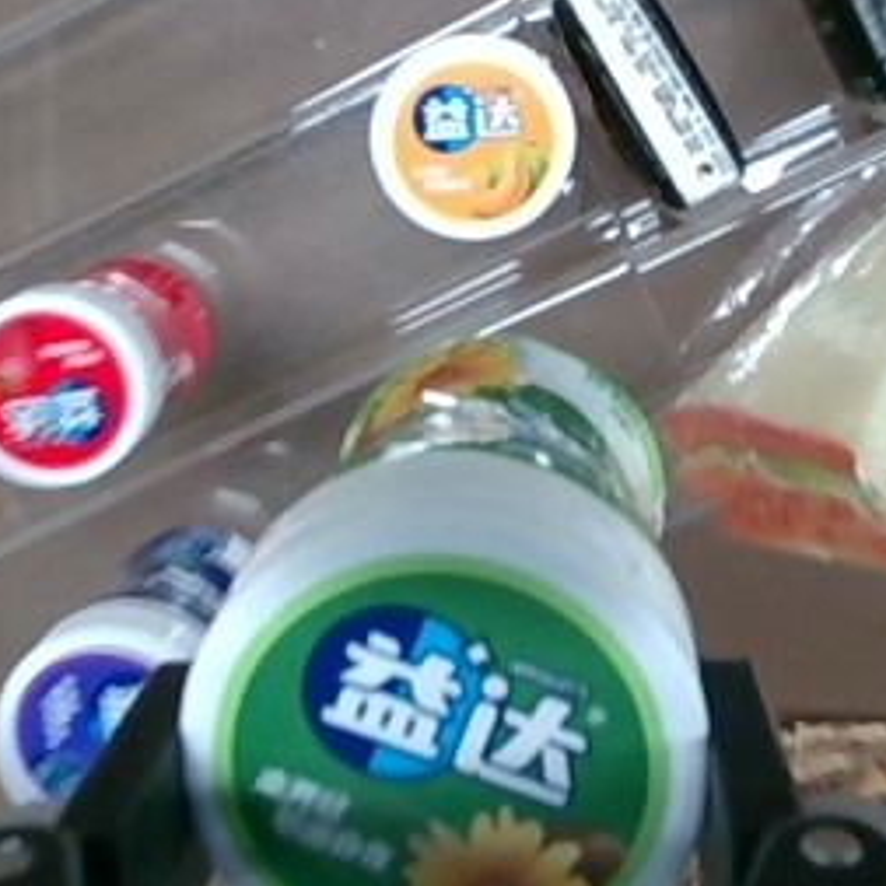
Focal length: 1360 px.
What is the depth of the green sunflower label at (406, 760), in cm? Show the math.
Physical size: about 4.4 cm
Edges: (220, 742), (663, 786)
Size in pixels = sqrt((663 - 220)^2 + (786 - 742)^2) = 445 px
Depth = focal length * physical size / size in pixels = 1360 * 4.4 / 445 = 13.4 cm
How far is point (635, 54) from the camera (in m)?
0.384
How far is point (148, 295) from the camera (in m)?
0.415
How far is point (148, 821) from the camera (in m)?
0.120
